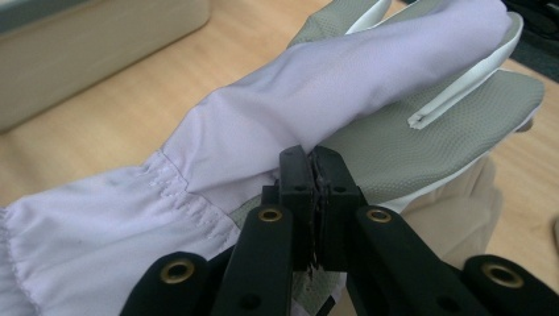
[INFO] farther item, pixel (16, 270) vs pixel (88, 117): pixel (88, 117)
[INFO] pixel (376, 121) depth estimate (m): 0.149
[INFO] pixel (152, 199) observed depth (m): 0.184
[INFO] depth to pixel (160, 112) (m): 0.254
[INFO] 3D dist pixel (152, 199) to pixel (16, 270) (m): 0.082
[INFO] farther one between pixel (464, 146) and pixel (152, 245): pixel (152, 245)
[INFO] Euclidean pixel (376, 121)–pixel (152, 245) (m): 0.144
